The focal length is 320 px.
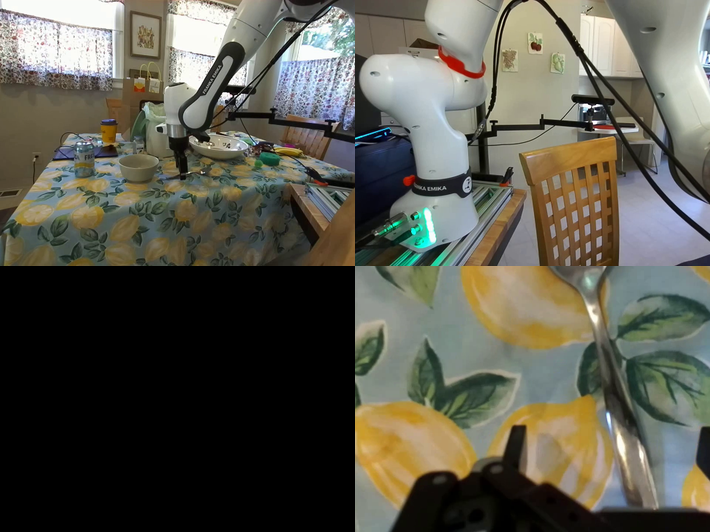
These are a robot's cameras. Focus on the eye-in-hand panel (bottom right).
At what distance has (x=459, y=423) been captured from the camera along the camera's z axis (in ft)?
0.599

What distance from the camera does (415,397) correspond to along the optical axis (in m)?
0.185

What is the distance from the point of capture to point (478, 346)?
0.172 meters

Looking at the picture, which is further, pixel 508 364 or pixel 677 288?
pixel 508 364

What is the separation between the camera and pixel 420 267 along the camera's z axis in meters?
0.171

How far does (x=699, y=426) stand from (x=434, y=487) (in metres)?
0.128

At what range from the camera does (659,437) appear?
16.2 cm

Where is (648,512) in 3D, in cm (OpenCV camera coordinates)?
(3.5, 3.4, 9.4)

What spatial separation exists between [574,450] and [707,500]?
0.246 feet

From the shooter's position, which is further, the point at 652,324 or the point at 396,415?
the point at 396,415

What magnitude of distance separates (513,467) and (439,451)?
80mm

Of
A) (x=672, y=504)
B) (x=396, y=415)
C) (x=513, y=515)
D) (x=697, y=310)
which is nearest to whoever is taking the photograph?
(x=513, y=515)

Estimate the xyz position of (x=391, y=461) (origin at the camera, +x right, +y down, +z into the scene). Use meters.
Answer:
(-0.083, 0.037, 0.196)

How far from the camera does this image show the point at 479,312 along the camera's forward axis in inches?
6.63

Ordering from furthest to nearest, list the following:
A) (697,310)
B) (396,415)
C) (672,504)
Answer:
(396,415) → (672,504) → (697,310)

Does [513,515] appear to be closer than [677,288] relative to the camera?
Yes

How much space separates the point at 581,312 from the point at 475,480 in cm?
9.4

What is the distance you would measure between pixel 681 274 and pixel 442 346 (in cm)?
12.6

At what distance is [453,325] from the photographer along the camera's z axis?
0.173m

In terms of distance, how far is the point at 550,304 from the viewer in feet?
0.525

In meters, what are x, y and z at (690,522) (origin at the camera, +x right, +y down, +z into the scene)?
(0.045, 0.035, 0.088)

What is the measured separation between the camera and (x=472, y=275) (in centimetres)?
16.6

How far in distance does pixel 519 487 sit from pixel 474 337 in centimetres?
9.6
